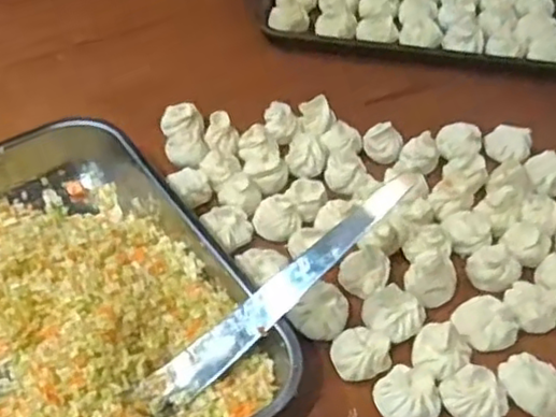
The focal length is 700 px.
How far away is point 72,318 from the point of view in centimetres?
37.9

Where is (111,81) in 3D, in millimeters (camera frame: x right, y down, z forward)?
(-137, -103, 572)

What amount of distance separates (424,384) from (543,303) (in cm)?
9.1

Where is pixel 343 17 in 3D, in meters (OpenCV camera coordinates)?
(0.053, -0.155, 0.586)

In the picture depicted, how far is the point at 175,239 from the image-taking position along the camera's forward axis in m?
0.428

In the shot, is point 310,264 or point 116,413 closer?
point 116,413

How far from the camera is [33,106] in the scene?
21.67 inches

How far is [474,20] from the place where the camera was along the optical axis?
60.0 centimetres

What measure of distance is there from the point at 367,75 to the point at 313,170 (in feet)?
0.514

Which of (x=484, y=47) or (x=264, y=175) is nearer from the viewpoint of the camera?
(x=264, y=175)

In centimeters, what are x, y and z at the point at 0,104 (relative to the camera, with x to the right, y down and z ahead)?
(-21.9, -8.1, 54.8)

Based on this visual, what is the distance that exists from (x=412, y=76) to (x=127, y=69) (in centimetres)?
23.6

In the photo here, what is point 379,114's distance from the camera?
0.611 meters

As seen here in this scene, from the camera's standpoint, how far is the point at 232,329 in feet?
1.197

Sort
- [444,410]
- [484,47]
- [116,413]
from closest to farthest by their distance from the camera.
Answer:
[116,413] → [444,410] → [484,47]

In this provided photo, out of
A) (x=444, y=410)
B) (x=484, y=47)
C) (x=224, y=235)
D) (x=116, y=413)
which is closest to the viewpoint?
(x=116, y=413)

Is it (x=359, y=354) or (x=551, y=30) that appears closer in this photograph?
(x=359, y=354)

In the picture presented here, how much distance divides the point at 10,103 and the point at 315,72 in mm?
246

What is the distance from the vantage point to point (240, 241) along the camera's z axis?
1.434 ft

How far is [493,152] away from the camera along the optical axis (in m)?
0.506

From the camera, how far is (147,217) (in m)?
0.438

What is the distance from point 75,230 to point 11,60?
23.0 centimetres

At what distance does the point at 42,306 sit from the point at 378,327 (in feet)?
0.624
